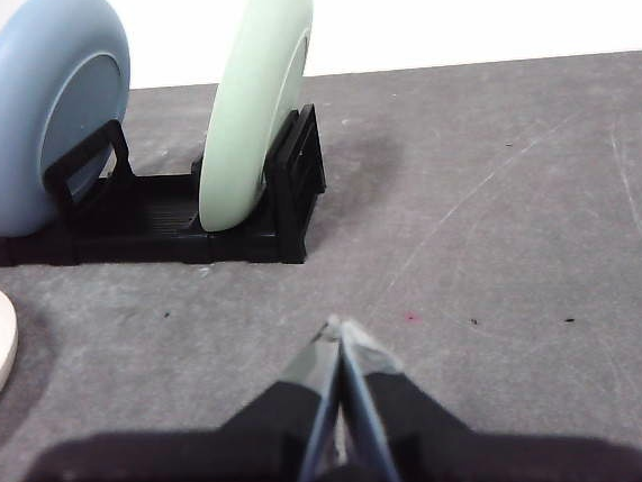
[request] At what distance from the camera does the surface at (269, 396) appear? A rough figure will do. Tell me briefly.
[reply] Depth: 4 in.
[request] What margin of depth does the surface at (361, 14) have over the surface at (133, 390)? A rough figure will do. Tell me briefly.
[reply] Estimated 16 in.
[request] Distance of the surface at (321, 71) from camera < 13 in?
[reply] no
